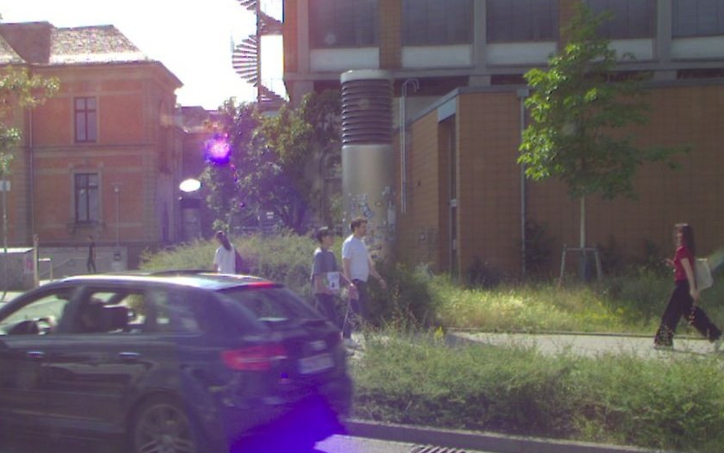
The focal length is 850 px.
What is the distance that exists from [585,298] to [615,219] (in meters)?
6.71

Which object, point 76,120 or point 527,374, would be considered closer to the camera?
point 527,374

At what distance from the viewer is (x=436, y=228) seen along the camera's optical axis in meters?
24.7

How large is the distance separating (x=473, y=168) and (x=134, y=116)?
93.1ft

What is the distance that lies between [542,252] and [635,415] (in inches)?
591

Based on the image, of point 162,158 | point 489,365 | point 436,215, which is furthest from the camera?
point 162,158

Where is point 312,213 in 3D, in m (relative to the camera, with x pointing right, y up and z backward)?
(-2.36, 0.55, -39.04)

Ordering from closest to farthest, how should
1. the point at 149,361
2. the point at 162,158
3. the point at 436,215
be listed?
the point at 149,361 < the point at 436,215 < the point at 162,158

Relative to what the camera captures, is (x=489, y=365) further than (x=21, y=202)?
No

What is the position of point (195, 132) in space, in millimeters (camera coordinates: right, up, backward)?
(-14882, 8036, -74807)

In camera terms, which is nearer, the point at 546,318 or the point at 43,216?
the point at 546,318

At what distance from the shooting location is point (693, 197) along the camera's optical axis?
71.3 feet

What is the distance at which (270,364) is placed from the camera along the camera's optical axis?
215 inches

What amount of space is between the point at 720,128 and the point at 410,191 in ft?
32.0

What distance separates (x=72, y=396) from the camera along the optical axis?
19.4 feet

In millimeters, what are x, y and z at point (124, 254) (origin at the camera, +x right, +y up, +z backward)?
(-11023, -1230, -38276)

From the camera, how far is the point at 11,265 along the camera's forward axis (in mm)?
26603

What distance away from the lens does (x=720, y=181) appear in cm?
2171

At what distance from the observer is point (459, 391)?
25.3 ft

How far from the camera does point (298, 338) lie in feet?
18.3

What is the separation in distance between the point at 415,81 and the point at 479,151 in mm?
6958

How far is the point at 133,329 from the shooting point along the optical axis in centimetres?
632

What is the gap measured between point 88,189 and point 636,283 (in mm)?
35183
